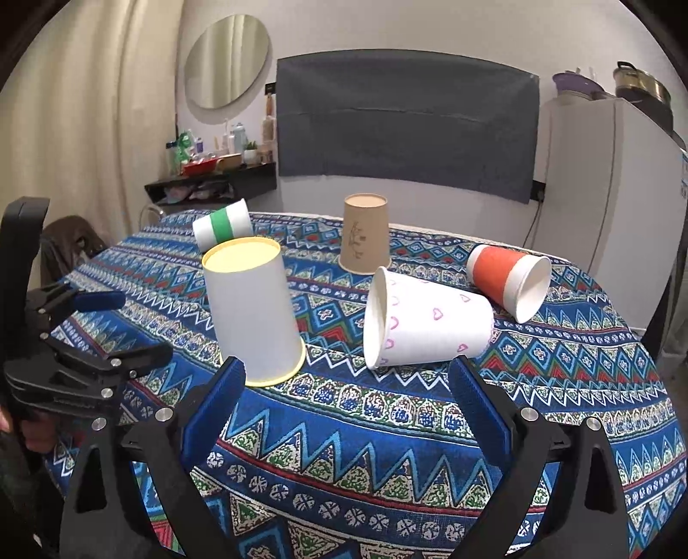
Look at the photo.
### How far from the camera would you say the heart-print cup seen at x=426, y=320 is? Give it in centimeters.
Approx. 16.5 cm.

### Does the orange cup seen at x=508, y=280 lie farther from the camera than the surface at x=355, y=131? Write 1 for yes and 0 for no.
0

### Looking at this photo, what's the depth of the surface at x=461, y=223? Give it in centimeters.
Approx. 105.0 cm.

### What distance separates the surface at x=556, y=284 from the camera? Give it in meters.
Approx. 0.305 m.

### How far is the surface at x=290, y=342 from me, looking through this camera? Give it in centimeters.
Approx. 18.3 cm.

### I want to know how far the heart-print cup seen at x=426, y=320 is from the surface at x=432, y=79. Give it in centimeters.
Approx. 110.1 cm.

